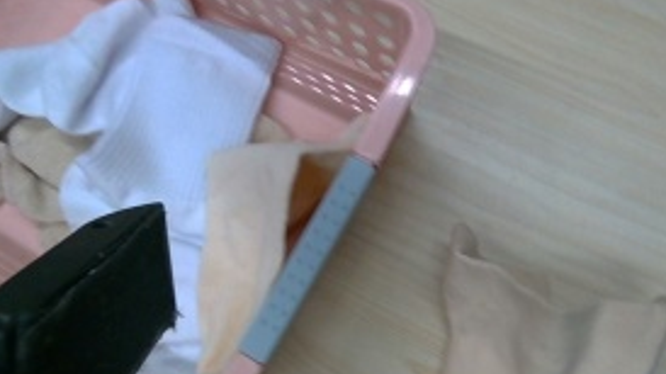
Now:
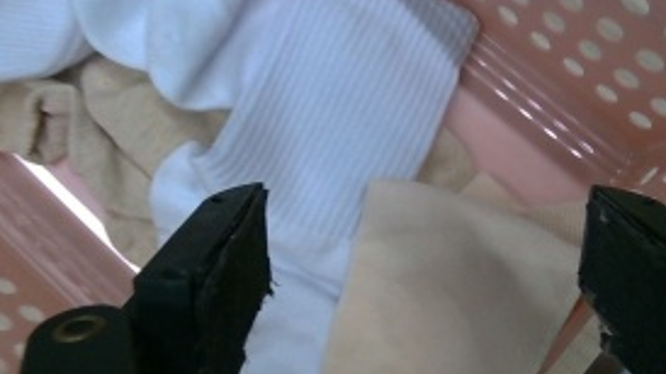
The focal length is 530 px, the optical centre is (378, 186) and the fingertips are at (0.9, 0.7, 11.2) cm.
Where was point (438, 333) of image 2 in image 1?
[267, 246]
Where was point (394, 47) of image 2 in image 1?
[217, 67]
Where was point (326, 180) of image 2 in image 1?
[182, 165]
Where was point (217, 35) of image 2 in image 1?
[90, 82]
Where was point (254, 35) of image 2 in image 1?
[120, 80]
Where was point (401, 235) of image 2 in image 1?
[230, 183]
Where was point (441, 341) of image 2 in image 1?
[269, 251]
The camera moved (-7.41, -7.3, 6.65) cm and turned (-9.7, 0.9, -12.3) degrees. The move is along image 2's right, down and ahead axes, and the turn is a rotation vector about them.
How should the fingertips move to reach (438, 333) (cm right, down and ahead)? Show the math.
Match in image 1: (267, 246)
Lens distortion: small
With the camera's turn undone = (267, 246) rotated by (9.7, -0.9, 12.3) degrees = (258, 131)
Parallax in y = 131 − 333 = -202 px
Pixels from centre = 131 − 186 = -55 px
Depth = (focal length × move down − pixels from centre × move ahead) ÷ parallax = (530 × (-7.3) − (-55) × 6.65) ÷ (-202) = (-3869 − (-365.75)) ÷ (-202) = -3503.25 ÷ (-202) = 17.3 cm
Right of the camera = (x − centre x) × depth ÷ focal length = (438 − 378) × 17.3 ÷ 530 = 2.0 cm
Down from the camera = (y − centre y) × depth ÷ focal length = (333 − 186) × 17.3 ÷ 530 = 4.8 cm
Offset = (right, down, depth) − fingertips = (2.0, 4.8, 17.3) − (0.9, 0.7, 11.2) = (1.1, 4.1, 6.1) cm
Between the fingers? no
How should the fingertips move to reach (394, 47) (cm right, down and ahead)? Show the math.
Match in image 1: (217, 67)
Lens distortion: small
With the camera's turn undone = (217, 67) rotated by (9.7, -0.9, 12.3) degrees = (239, -68)
Parallax in x = 239 − 394 = -155 px
Pixels from centre = 239 − 378 = -139 px
Depth = (focal length × move right − pixels from centre × move ahead) ÷ parallax = (530 × (-7.41) − (-139) × 6.65) ÷ (-155) = (-3927.3 − (-924.35)) ÷ (-155) = -3002.95 ÷ (-155) = 19.4 cm
Right of the camera = (x − centre x) × depth ÷ focal length = (394 − 378) × 19.4 ÷ 530 = 0.6 cm
Down from the camera = (y − centre y) × depth ÷ focal length = (47 − 186) × 19.4 ÷ 530 = -5.1 cm
Offset = (right, down, depth) − fingertips = (0.6, -5.1, 19.4) − (0.9, 0.7, 11.2) = (-0.3, -5.8, 8.2) cm
Between the fingers? no
